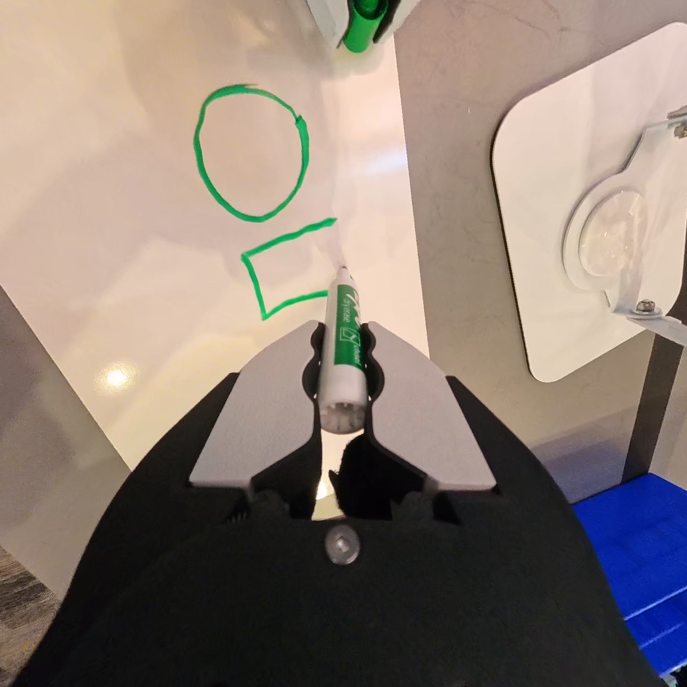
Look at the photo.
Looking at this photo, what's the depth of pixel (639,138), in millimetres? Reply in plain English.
The estimated depth of pixel (639,138) from the camera is 209 mm.
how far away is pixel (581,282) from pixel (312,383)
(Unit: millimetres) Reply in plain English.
The 3D distance between pixel (312,383) and pixel (581,282) comes to 252 mm.
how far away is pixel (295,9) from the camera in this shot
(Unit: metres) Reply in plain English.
In camera coordinates, pixel (295,9) has a depth of 0.140 m.
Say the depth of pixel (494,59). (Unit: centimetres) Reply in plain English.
Measured from the camera, pixel (494,59) is 17.0 cm away.
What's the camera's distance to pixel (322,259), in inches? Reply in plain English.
The camera is separated from pixel (322,259) by 7.2 in.
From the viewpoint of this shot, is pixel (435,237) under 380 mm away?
yep
